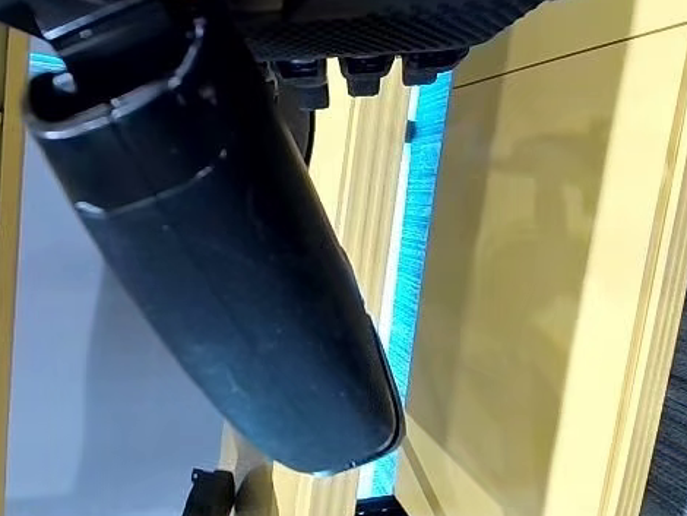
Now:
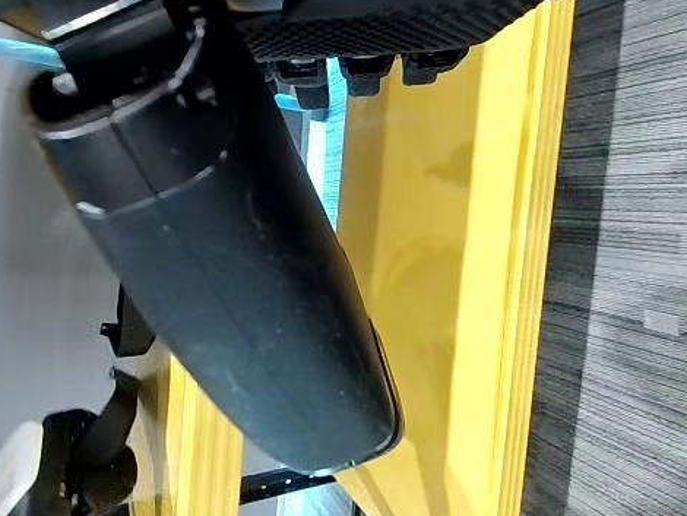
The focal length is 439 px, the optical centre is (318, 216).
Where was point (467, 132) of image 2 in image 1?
[586, 190]
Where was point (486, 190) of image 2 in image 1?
[607, 259]
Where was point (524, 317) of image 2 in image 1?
[646, 406]
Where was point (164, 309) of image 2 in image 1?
on the gripper
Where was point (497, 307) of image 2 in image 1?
[615, 390]
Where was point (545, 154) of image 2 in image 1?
[683, 228]
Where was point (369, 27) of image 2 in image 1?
on the gripper
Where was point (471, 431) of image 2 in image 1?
[575, 515]
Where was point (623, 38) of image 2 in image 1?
out of view
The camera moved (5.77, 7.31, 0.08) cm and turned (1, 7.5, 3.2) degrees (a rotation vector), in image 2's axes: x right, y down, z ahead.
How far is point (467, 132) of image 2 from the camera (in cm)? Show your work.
In image 1: (586, 190)
Lens distortion: small
Without the rotation = (586, 190) rotated by (-1, -7.5, -3.2) degrees = (511, 187)
Shift in y = 187 - 132 = 55 px
Pixels from centre = 187 - 216 = -29 px
Depth = (focal length * move down - pixels from centre * move ahead) / shift = (439 * 7.31 - (-29) * 0.08) / 55 = (3209.09 - (-2.32)) / 55 = 3211.41 / 55 = 58.4 cm
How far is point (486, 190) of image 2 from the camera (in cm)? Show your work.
In image 1: (607, 259)
Lens distortion: small
Without the rotation = (607, 259) rotated by (-1, -7.5, -3.2) degrees = (533, 250)
Shift in y = 250 - 190 = 60 px
Pixels from centre = 250 - 216 = 34 px
Depth = (focal length * move down - pixels from centre * move ahead) / shift = (439 * 7.31 - 34 * 0.08) / 60 = (3209.09 - 2.72) / 60 = 3206.37 / 60 = 53.4 cm
